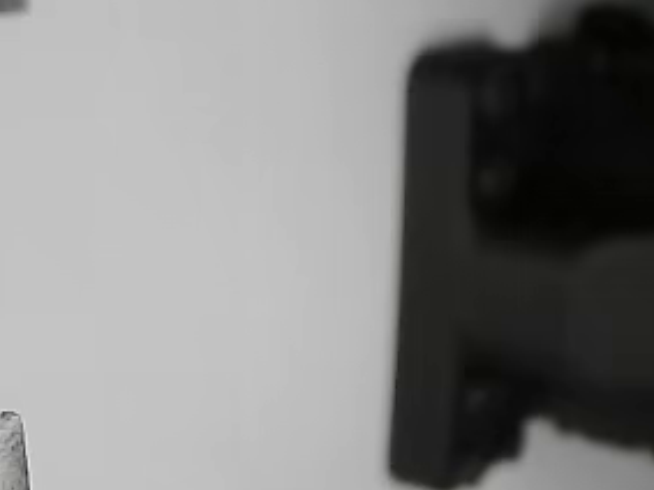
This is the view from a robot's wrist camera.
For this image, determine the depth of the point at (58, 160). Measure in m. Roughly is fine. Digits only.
0.40
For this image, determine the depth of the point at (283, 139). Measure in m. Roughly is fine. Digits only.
0.48
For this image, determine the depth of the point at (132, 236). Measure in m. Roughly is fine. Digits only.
0.43
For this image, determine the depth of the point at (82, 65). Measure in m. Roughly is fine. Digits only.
0.40
